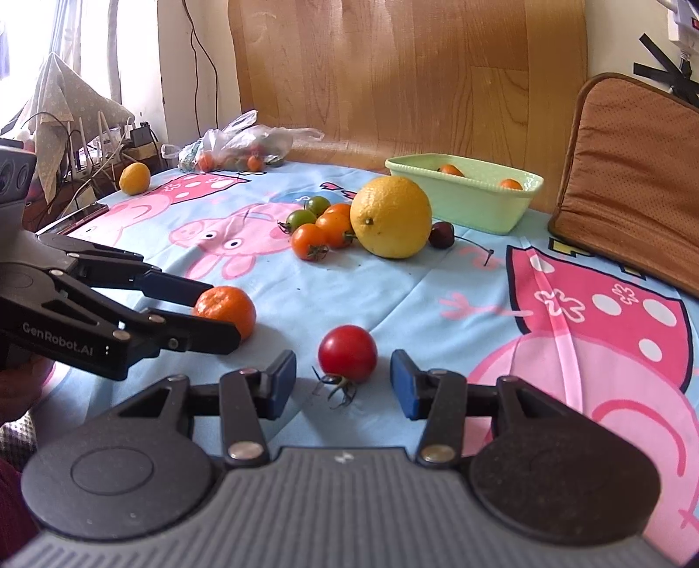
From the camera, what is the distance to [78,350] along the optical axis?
0.304ft

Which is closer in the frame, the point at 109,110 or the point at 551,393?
the point at 551,393

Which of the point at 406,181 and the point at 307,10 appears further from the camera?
the point at 307,10

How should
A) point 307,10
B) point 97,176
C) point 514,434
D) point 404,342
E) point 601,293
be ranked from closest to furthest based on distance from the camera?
point 514,434, point 404,342, point 601,293, point 307,10, point 97,176

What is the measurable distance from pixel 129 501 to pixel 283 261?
0.784 feet

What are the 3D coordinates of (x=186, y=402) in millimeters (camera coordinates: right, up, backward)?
(-43, -34, -79)

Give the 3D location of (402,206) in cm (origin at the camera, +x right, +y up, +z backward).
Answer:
(4.4, 5.4, -22.9)

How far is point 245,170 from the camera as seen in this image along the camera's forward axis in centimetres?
58.1

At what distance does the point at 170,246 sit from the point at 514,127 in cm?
49.0

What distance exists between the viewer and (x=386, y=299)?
0.22 meters

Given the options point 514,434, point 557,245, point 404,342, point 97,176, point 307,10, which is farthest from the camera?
point 97,176

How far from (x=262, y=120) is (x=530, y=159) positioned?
0.61 m

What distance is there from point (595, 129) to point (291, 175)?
478 mm

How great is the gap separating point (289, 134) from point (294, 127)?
10.4cm

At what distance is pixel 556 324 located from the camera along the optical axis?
0.18 m

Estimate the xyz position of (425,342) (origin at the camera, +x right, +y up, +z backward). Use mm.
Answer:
(48, -36, -183)

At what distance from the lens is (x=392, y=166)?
13.24 inches

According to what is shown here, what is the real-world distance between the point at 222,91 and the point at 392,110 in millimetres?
531

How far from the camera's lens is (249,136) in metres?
0.56

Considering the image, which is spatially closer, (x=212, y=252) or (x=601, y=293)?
(x=601, y=293)

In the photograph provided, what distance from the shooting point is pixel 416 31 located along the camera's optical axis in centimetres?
39.5

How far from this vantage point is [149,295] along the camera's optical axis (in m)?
0.19

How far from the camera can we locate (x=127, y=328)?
11.4 cm
